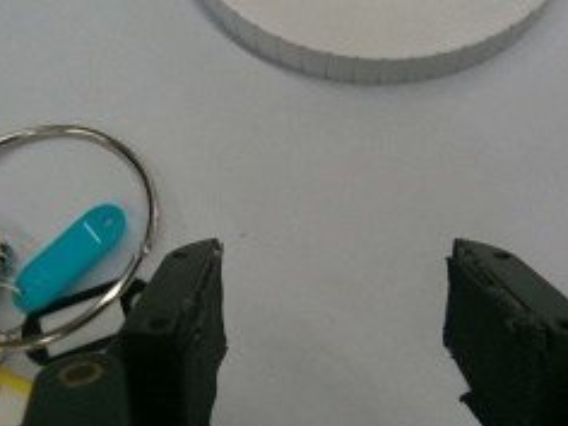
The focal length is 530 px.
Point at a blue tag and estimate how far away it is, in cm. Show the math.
Pixel: (90, 237)
Edges: (16, 305), (119, 210)
Apparent span = √((119 − 16)² + (305 − 210)²) = 140 px
True span ≈ 4.7 cm
Distance = focal length × true span / apparent span = 530 × 4.7 / 140 = 17.8 cm
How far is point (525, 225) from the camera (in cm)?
18.9
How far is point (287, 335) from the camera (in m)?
0.180
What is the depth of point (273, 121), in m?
0.201
